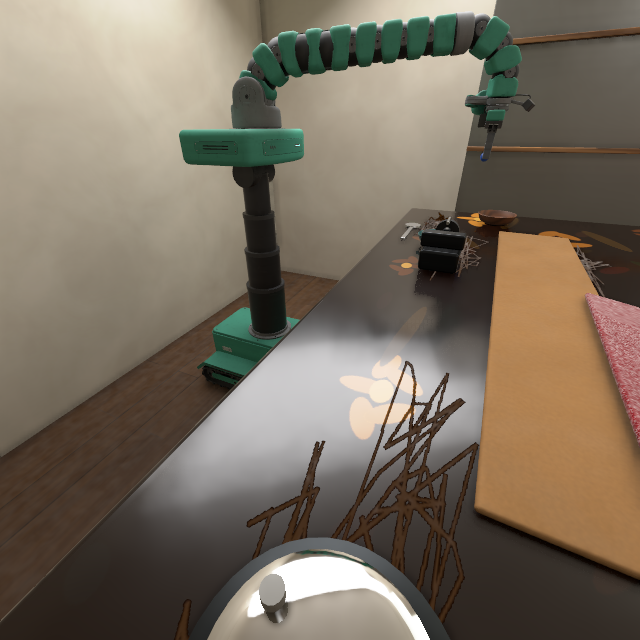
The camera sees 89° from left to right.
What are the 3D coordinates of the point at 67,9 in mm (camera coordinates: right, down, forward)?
(-862, -1060, 1109)

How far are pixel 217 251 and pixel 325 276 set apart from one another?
901mm

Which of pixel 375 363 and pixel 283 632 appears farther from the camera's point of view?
pixel 375 363

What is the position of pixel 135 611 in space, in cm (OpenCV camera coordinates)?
(-13.3, 21.0, 23.4)

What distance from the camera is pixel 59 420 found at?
4.434 feet

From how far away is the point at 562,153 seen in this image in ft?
4.26

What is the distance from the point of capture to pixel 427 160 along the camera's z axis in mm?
1936

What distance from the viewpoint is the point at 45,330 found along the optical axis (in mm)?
1248

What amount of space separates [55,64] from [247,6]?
126.1 centimetres

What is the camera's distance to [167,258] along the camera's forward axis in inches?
66.75

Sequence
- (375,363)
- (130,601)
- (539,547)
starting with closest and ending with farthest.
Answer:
(130,601) < (539,547) < (375,363)

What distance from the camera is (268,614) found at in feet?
0.64

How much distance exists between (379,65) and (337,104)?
0.999 feet

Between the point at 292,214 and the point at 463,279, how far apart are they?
1.95 meters

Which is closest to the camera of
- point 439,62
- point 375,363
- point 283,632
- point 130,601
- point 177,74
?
point 283,632

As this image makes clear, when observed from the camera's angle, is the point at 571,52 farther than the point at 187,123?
No

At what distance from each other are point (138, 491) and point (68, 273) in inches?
51.75

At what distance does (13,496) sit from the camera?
42.20 inches

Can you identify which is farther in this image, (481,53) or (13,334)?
(13,334)

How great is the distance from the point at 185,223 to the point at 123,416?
3.317 feet

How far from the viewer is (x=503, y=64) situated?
0.91 meters

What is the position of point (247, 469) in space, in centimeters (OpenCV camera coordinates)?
(-7.4, 15.3, 33.1)

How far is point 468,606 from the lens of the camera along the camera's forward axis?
0.772 feet
